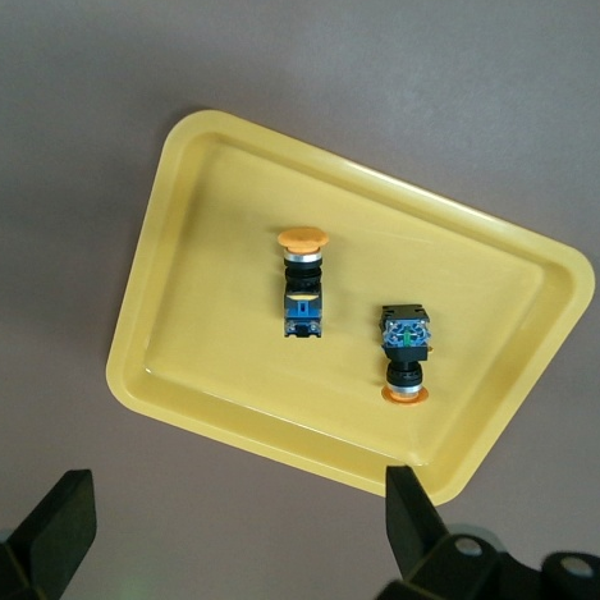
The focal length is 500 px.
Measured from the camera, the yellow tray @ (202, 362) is 44.5cm away.
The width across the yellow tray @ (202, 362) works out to 33.0cm.
